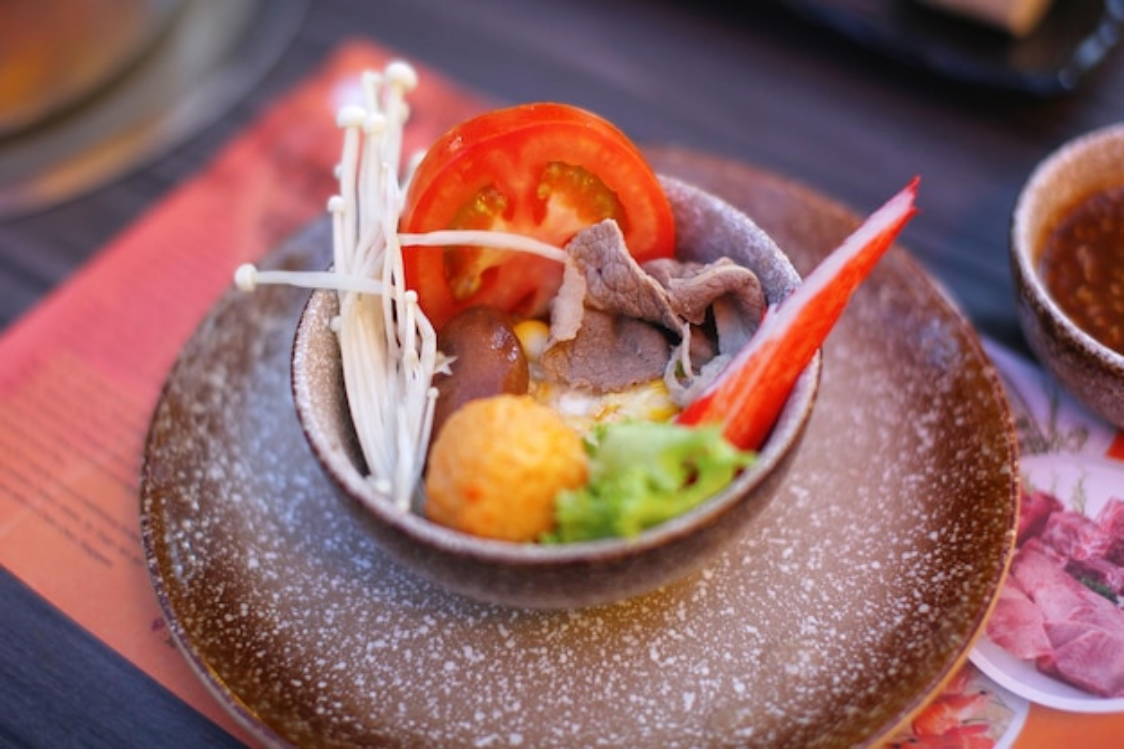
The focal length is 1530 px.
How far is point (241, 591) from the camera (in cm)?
32.9
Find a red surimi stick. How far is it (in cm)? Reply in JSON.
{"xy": [796, 333], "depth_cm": 31.6}
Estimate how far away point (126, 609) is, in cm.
34.6
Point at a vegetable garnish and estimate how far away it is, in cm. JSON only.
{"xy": [383, 288], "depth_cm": 33.9}
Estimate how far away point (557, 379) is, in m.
0.347
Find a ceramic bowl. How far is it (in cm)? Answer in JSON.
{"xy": [588, 557], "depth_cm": 29.3}
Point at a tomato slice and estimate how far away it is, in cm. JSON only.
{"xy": [530, 202], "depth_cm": 34.8}
